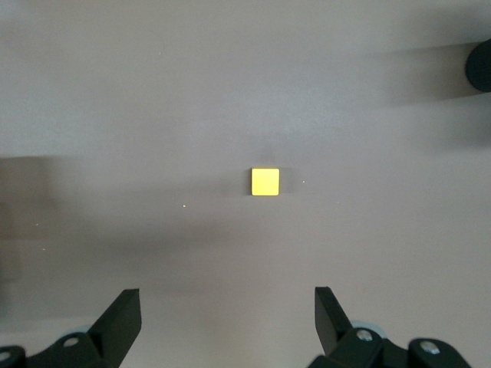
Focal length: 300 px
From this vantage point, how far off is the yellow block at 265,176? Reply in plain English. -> The range from the camera to the yellow block at 265,176 is 562 mm.
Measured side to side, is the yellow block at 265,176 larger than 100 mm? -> no
